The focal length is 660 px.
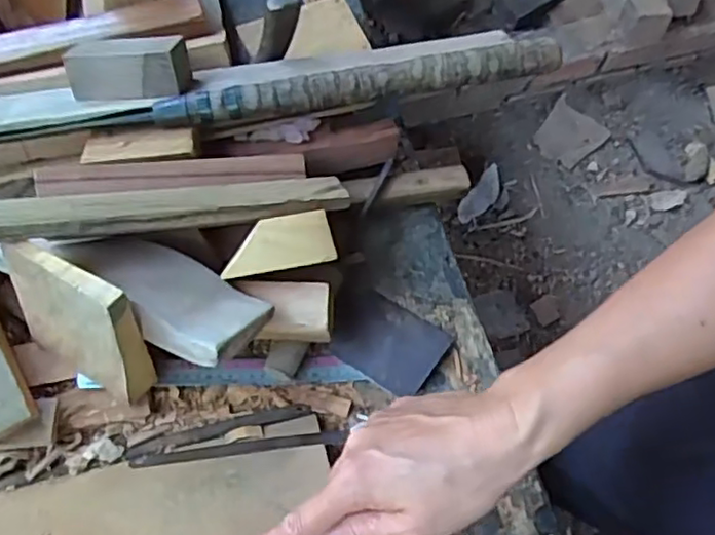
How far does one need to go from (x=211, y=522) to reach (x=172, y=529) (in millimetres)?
28

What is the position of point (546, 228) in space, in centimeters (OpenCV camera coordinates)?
(40.7, -8.3, 146.4)

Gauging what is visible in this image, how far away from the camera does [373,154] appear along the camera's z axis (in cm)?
70.0

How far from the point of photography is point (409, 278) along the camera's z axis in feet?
2.239

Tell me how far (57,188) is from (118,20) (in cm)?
25.8

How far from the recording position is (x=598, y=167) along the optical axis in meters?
1.553

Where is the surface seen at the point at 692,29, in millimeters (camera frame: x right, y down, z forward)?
(768, -545, 1594)

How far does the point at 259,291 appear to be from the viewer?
1.903ft

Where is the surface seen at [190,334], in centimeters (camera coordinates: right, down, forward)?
(-13.2, 5.3, 51.2)

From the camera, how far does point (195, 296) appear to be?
550 millimetres

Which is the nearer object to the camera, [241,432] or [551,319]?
[241,432]

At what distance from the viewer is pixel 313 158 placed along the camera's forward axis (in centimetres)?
67.4

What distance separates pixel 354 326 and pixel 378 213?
0.132 metres

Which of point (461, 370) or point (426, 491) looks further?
point (461, 370)

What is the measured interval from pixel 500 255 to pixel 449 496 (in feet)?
3.710

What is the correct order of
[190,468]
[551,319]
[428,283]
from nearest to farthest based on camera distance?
[190,468] < [428,283] < [551,319]

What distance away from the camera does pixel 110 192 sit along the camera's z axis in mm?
548

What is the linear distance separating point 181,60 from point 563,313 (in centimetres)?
96.1

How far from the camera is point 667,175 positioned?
153.9cm

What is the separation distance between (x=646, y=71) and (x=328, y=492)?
1.601 meters

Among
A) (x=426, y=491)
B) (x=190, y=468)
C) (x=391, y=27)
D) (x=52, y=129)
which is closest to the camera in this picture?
(x=426, y=491)

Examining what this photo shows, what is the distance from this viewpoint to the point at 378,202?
68.7 centimetres

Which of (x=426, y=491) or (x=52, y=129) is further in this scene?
(x=52, y=129)
